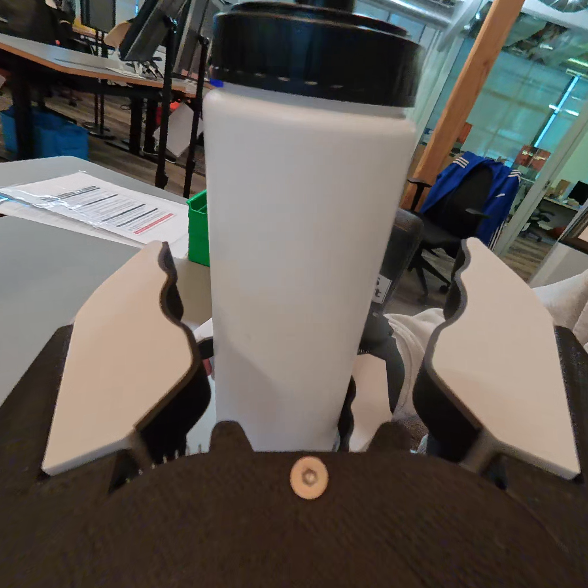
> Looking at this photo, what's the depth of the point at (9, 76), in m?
2.094 metres.
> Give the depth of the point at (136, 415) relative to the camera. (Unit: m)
0.068 metres.
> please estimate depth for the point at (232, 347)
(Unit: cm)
13.1 centimetres.
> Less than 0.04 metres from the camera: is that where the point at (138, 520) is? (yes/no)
No.
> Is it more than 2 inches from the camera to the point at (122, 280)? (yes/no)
Yes.
